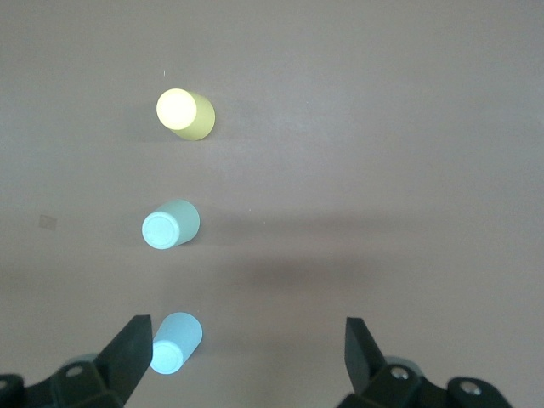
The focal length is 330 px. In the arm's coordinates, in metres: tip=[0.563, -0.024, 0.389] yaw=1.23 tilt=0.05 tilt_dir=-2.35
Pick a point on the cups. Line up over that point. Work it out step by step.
Cups: at (170, 224)
Spot straight below the gripper: (275, 218)
Error right in the image: about -0.149 m
Error up in the image: about 0.004 m
Image right, in the arm's axes = (cos(yaw), sin(yaw)) = (cos(1.23), sin(1.23)) = (0.334, 0.942)
Image up, in the arm's axes = (-sin(yaw), cos(yaw)) = (-0.942, 0.334)
Move = error right * image right + error up * image up = -0.149 * (0.334, 0.942) + 0.004 * (-0.942, 0.334) = (-0.054, -0.139) m
Goal = tip + move = (0.563, -0.024) + (-0.054, -0.139) = (0.509, -0.163) m
Distance to move = sqrt((-0.054)^2 + (-0.139)^2) = 0.149 m
Lined up before moving (within 0.02 m)? 0.149 >= 0.02, so no
